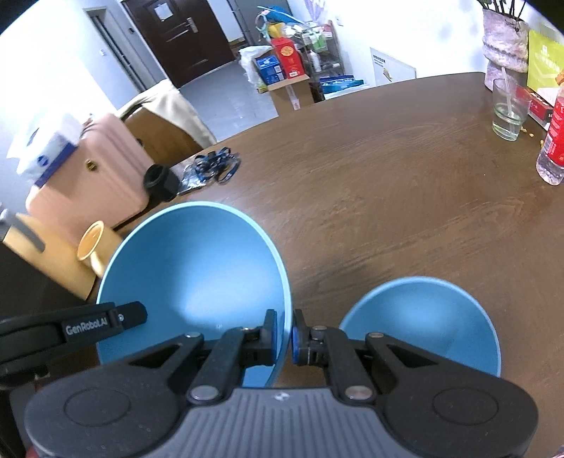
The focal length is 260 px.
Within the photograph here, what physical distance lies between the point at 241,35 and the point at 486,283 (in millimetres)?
4846

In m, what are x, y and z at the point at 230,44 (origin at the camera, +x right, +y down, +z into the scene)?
(-0.902, -3.576, 3.343)

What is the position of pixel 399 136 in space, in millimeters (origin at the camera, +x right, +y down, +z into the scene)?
(218, -223, 424)

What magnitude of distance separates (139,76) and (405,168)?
13.930 feet

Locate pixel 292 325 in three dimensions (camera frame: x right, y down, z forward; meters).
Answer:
(0.004, 0.033, 0.119)

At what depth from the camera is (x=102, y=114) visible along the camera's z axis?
0.421 m

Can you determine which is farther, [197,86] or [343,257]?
[197,86]

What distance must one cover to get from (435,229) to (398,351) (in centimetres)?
29.7

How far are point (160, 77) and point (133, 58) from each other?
28.44 inches

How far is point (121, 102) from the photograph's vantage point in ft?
6.785

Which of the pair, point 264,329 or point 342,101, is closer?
point 264,329

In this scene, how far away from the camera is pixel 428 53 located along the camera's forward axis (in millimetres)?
701

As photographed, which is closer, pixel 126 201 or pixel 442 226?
pixel 442 226

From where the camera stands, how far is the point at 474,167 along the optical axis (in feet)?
1.111

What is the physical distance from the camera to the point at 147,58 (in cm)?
290.8

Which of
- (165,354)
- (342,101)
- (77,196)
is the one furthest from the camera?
(342,101)

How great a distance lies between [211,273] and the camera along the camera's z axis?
192 millimetres

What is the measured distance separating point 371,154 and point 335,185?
96 mm

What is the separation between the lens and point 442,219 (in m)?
0.318

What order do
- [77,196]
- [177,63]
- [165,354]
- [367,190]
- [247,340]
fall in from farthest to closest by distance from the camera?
[177,63]
[77,196]
[367,190]
[247,340]
[165,354]

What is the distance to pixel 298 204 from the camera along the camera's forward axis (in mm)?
411

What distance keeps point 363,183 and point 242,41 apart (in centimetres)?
456.0

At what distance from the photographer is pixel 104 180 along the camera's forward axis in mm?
436
